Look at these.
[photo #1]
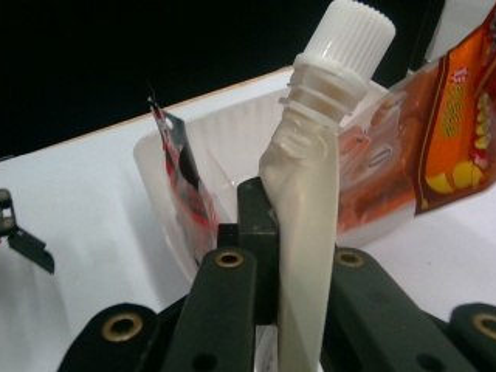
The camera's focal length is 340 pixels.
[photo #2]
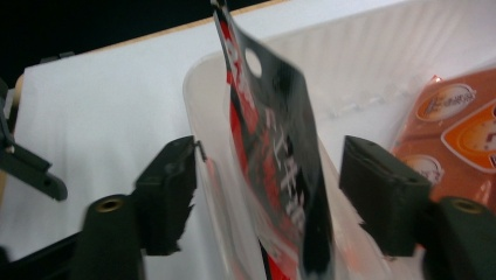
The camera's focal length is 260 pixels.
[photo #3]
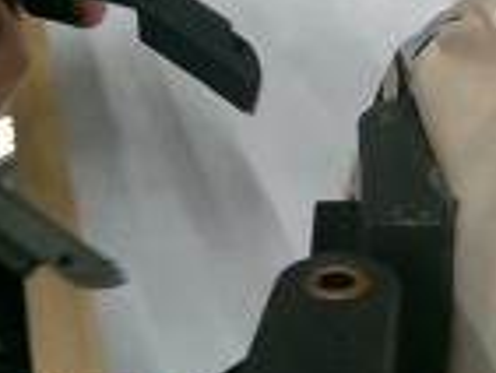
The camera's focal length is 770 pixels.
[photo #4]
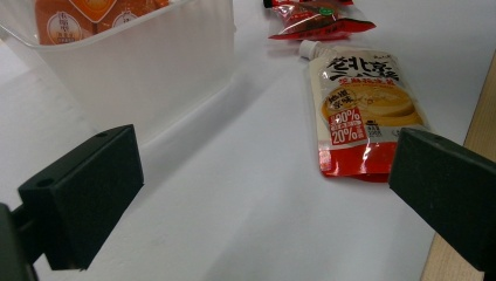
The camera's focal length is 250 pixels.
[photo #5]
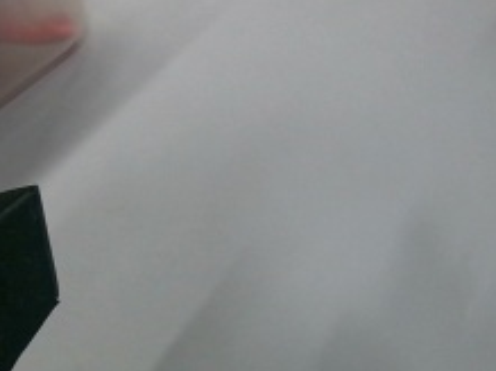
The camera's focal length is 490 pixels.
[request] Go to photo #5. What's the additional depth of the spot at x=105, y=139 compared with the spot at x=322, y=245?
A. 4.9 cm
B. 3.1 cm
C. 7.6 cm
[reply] B
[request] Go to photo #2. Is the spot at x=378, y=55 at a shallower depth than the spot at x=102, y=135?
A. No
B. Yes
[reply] B
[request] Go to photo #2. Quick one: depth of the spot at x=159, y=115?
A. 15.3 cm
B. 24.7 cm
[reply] B
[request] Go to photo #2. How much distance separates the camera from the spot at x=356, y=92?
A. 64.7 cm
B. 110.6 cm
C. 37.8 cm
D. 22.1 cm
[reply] D
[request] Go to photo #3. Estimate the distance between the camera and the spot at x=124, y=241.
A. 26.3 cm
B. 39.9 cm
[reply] A
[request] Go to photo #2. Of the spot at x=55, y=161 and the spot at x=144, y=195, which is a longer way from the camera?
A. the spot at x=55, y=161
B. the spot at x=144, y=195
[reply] A
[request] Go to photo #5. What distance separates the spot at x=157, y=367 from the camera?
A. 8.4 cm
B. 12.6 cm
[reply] B
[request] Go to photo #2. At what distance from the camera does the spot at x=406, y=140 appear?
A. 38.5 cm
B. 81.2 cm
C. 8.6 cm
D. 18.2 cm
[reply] D
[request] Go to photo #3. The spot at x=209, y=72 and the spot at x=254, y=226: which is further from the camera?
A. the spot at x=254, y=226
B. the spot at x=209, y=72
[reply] A
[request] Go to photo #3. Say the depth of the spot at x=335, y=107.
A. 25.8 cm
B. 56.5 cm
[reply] A
